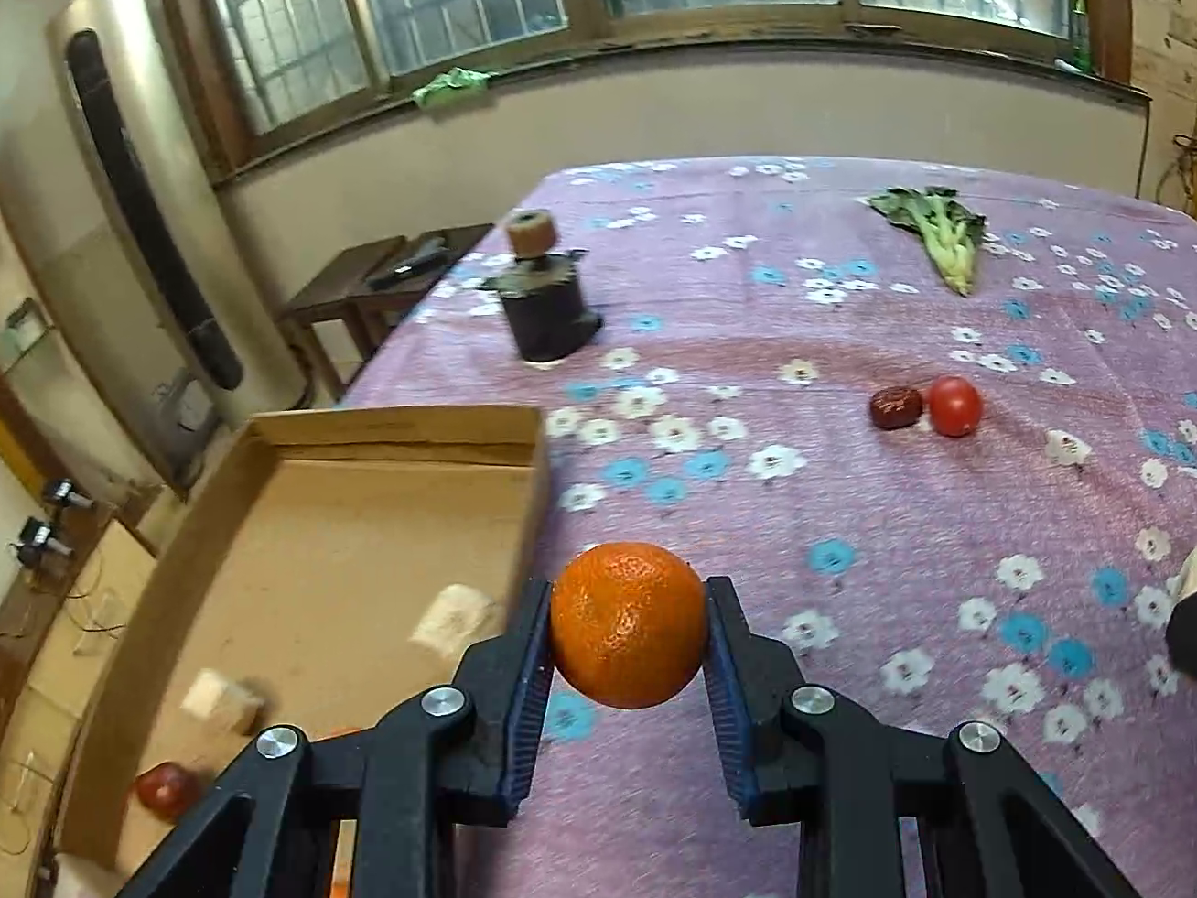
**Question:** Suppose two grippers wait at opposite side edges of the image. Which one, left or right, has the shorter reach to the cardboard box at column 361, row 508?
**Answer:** Left

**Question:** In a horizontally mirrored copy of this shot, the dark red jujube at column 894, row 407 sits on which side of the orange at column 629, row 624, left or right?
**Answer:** Left

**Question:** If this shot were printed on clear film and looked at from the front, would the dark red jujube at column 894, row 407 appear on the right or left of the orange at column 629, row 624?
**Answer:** Right

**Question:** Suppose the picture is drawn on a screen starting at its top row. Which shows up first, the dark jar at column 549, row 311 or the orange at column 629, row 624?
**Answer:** The dark jar

